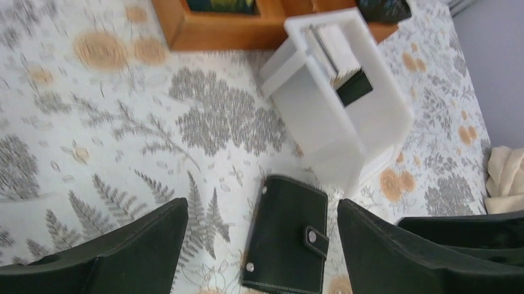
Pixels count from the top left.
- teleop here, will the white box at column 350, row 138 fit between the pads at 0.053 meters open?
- No.
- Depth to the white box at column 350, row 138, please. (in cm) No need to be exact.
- 27 centimeters.
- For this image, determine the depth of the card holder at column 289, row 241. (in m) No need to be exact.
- 0.27 meters.
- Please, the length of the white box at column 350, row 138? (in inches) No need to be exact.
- 8 inches.
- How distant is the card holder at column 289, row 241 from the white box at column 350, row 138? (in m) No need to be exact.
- 0.11 meters.
